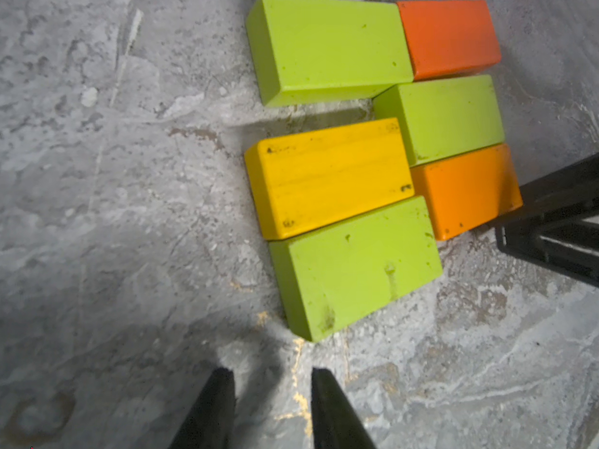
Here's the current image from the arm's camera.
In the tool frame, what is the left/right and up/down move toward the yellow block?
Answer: 1.7 cm right, 5.0 cm up
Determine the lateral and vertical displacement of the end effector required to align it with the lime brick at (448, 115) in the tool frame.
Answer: 6.8 cm right, 6.0 cm up
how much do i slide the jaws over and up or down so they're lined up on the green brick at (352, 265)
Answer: 2.5 cm right, 2.7 cm up
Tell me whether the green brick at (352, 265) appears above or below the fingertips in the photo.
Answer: above
